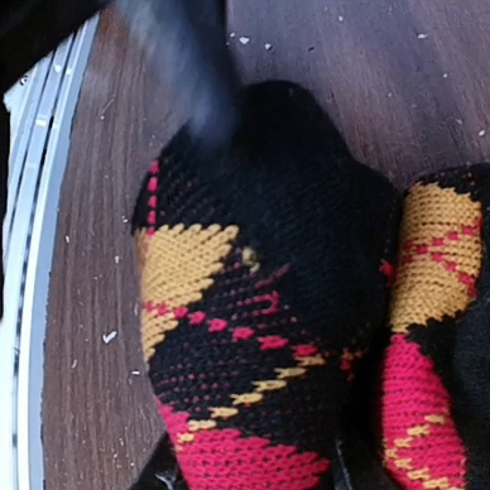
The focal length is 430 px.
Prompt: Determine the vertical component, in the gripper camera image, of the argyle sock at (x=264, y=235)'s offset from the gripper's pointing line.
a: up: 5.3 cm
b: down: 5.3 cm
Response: a

